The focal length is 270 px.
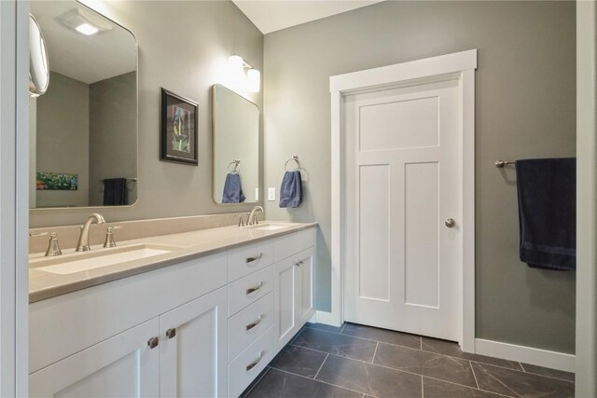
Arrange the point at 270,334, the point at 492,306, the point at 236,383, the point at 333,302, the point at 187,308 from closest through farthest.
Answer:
the point at 187,308 → the point at 236,383 → the point at 270,334 → the point at 492,306 → the point at 333,302

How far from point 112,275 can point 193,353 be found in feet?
1.60

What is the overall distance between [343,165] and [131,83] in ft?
5.15

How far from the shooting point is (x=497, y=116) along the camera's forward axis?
179 cm

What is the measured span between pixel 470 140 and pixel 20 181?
2.19m

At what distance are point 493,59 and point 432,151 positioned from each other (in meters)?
0.69

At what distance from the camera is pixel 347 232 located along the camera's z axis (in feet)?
7.55

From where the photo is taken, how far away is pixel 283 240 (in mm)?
1721

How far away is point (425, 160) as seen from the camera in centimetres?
204

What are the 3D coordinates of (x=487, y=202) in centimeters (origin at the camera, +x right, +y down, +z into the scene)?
(129, 3, 182)

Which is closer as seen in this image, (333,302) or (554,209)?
(554,209)

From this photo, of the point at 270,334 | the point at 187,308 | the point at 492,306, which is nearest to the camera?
the point at 187,308

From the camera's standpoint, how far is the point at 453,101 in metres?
1.96

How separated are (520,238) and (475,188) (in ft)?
1.31

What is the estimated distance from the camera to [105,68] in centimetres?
128

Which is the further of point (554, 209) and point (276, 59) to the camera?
point (276, 59)

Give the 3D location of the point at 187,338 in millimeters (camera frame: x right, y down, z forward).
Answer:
(-420, 531, 1011)

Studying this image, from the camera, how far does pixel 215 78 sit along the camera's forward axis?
195cm

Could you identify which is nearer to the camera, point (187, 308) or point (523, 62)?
point (187, 308)

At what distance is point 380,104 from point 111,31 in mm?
1809

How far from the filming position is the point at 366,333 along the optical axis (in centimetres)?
213

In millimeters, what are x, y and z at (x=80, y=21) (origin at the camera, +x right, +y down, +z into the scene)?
(-971, -790, 1187)

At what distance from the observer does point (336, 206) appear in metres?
2.23
